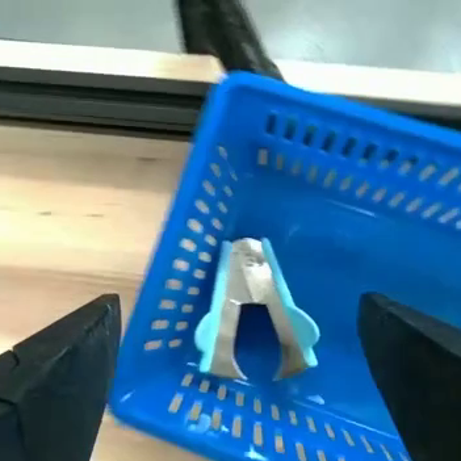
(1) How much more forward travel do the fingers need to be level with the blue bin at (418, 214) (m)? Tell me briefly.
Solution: 0.068m ahead.
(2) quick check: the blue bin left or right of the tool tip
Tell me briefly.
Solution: Hmm, right.
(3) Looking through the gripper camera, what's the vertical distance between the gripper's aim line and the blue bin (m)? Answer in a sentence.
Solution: You need 0.004m up.
